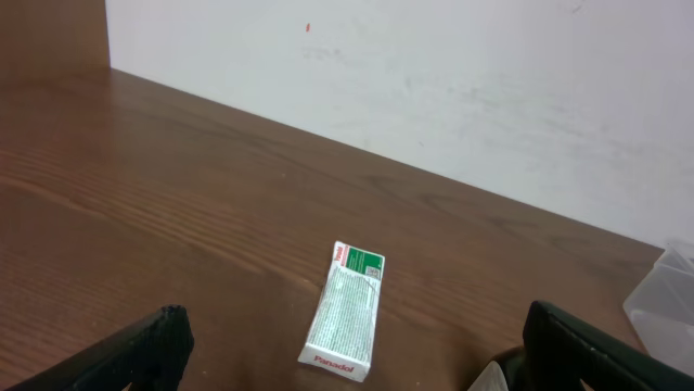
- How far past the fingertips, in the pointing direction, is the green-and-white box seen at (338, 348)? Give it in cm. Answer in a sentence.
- Projected onto the approach axis, the distance from the fingertips to the green-and-white box seen at (338, 348) comes to 11 cm.
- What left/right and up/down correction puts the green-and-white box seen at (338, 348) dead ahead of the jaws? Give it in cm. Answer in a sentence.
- The planar move that aligns the end effector with the green-and-white box seen at (338, 348) is 1 cm left and 14 cm down.
